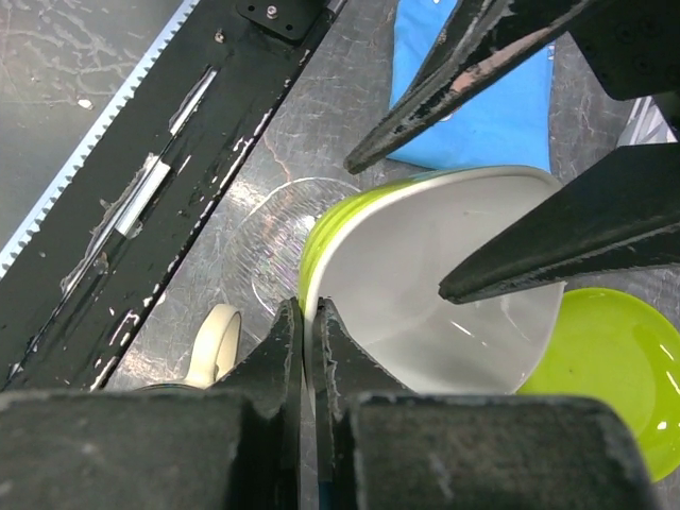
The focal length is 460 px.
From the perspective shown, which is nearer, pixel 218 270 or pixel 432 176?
pixel 432 176

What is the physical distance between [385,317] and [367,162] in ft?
0.220

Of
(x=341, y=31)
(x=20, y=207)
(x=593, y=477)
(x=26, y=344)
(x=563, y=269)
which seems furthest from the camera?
(x=341, y=31)

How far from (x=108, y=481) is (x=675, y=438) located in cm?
45.3

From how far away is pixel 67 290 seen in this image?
35.3 cm

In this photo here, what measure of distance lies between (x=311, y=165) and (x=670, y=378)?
1.114 feet

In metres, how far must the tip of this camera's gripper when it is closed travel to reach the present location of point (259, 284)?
0.231

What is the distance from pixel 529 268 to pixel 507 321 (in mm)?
55

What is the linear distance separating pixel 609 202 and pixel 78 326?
1.195ft

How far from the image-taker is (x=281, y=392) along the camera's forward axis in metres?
0.074

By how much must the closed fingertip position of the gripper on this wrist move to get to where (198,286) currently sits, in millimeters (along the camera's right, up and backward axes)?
(-106, -8, -219)

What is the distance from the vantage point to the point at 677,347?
0.378 m

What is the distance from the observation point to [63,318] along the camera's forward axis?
0.349 meters

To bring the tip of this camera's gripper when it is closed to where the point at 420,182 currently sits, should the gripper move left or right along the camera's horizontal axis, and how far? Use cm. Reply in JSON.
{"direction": "right", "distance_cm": 3.2}

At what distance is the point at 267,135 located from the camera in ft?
1.316

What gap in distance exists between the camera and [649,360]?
1.255 feet

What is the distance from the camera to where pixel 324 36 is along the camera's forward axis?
42.8cm

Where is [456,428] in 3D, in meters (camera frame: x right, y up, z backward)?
(0.008, -0.012, -0.033)

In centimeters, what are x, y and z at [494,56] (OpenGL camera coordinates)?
(3.5, 4.5, -10.5)

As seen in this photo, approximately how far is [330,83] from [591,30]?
0.305 m

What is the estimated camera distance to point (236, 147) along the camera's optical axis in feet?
1.296

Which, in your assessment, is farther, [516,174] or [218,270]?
[218,270]

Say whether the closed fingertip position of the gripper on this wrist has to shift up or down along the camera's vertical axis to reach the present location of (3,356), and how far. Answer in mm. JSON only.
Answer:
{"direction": "down", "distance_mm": 61}

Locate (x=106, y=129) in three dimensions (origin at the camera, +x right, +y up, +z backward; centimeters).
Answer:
(-20.1, 10.9, -38.4)

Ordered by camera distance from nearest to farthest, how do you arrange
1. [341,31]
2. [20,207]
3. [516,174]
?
[516,174]
[20,207]
[341,31]

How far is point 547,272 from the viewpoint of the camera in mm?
125
